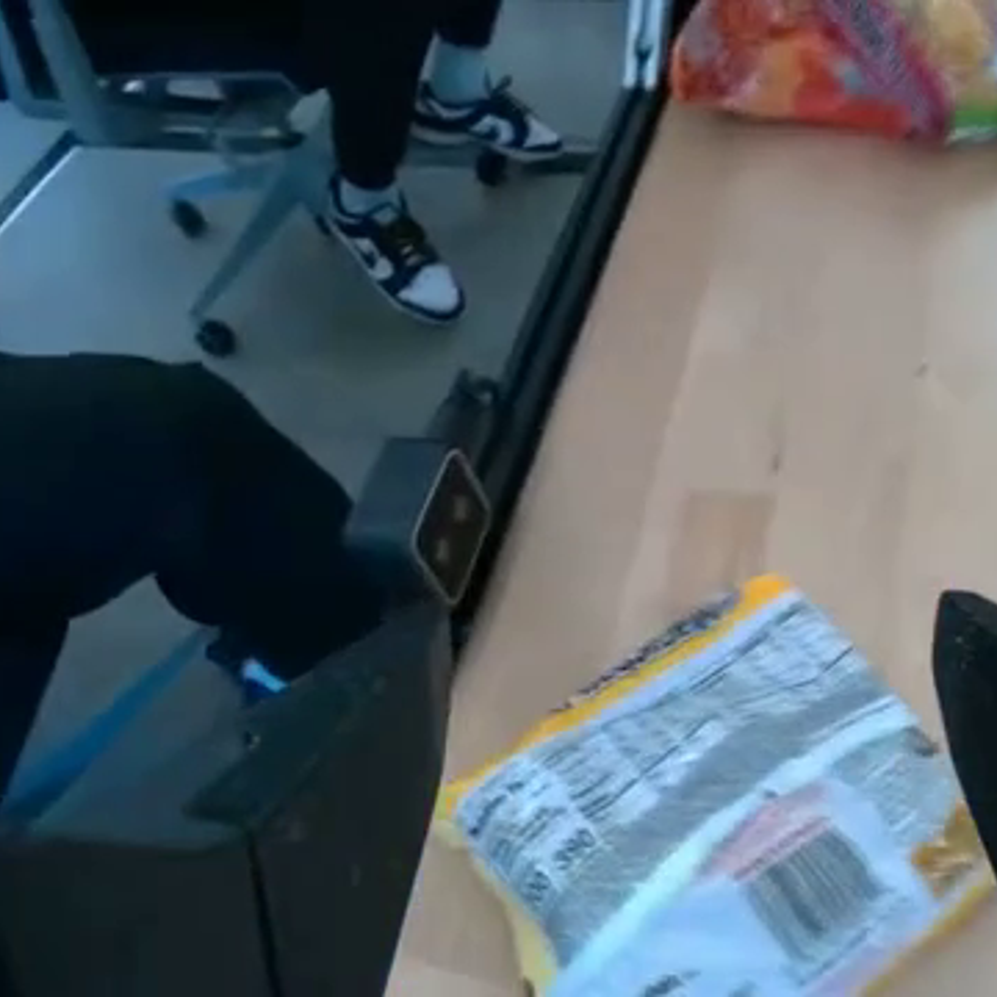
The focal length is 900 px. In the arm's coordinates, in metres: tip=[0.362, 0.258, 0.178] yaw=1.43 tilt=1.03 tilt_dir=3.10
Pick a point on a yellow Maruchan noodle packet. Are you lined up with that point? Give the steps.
Yellow Maruchan noodle packet: pixel (715, 832)
Where the gripper would land, going straight down: (742, 918)
Offset right in the image: about -0.004 m
Offset up in the image: about 0.022 m
Image right, in the arm's axes = (cos(yaw), sin(yaw)) = (cos(1.43), sin(1.43)) = (0.140, 0.990)
Image up, in the arm's axes = (-sin(yaw), cos(yaw)) = (-0.990, 0.140)
Move = offset right * image right + offset up * image up = -0.004 * (0.140, 0.990) + 0.022 * (-0.990, 0.140) = (-0.022, -0.001) m
Goal = tip + move = (0.362, 0.258) + (-0.022, -0.001) = (0.340, 0.257) m
Distance to move = sqrt((-0.022)^2 + (-0.001)^2) = 0.022 m
Lined up (within 0.02 m)? 0.022 >= 0.02, so no
